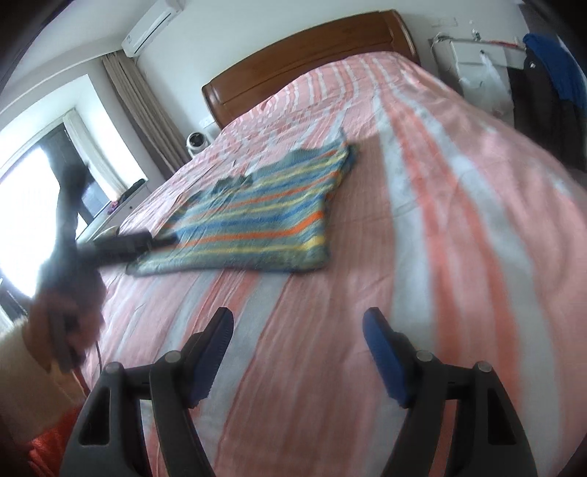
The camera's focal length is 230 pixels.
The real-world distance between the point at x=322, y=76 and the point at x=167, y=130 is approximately 1.98m.
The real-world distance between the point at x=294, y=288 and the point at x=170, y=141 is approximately 2.85m.
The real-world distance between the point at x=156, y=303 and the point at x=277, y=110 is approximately 1.50m.
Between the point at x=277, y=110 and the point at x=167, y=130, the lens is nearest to the point at x=277, y=110.
